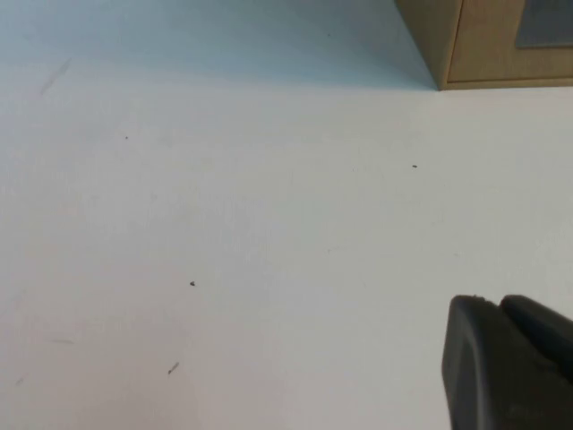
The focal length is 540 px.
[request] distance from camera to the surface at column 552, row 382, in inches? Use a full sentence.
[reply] The surface at column 552, row 382 is at a depth of 3.2 inches.
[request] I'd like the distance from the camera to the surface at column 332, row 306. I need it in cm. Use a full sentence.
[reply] The distance between the lens and the surface at column 332, row 306 is 25.2 centimetres.
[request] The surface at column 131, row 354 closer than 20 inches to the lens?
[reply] Yes.
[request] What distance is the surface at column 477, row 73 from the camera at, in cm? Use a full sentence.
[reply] From the lens, the surface at column 477, row 73 is about 38.0 centimetres away.
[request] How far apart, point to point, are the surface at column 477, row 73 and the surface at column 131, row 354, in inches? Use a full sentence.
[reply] Taking depth into account, the surface at column 477, row 73 and the surface at column 131, row 354 are 11.5 inches apart.
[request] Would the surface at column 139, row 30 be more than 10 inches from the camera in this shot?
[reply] Yes.
